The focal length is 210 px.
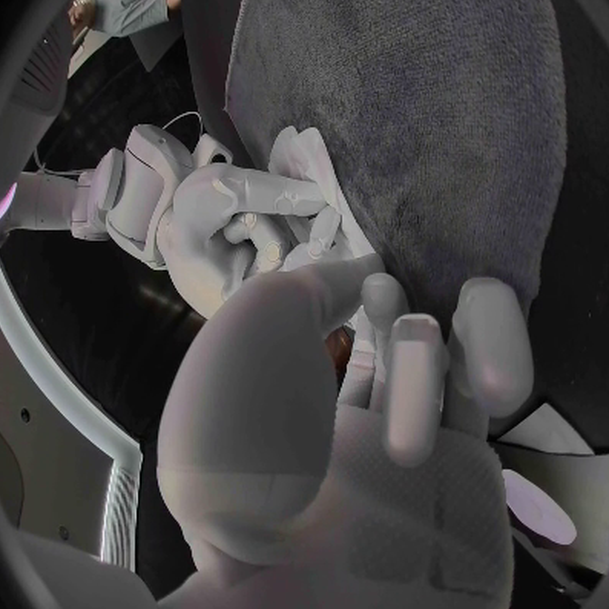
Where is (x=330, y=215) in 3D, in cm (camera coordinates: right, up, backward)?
(1.8, 5.2, -14.5)

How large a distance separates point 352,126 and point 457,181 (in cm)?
5.7

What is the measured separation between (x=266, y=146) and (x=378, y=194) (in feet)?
0.49

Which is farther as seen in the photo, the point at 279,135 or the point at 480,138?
the point at 279,135

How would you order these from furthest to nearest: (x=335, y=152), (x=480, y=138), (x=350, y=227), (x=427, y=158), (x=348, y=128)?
(x=350, y=227) → (x=335, y=152) → (x=348, y=128) → (x=427, y=158) → (x=480, y=138)

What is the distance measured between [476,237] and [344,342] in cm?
33.2

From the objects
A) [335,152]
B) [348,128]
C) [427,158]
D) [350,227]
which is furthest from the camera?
[350,227]

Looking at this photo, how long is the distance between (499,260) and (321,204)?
0.12m

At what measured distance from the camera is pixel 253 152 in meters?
0.24

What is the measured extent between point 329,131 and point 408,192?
2.24 inches

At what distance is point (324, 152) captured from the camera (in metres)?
0.12

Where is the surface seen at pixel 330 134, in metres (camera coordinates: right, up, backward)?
(0.014, 0.079, -0.104)

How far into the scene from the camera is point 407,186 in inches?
3.13

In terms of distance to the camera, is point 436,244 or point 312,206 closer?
point 436,244

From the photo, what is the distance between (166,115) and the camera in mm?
886

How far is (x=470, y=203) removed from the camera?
5.6 centimetres

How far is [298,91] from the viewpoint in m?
0.10

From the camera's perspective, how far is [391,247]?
11.1 cm

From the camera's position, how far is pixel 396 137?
0.07 metres

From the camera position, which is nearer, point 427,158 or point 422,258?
point 427,158

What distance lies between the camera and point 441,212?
0.230 feet

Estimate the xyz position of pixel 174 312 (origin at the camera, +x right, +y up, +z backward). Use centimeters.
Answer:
(-77.7, -3.2, -110.1)

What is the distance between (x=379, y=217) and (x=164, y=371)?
1.49 meters
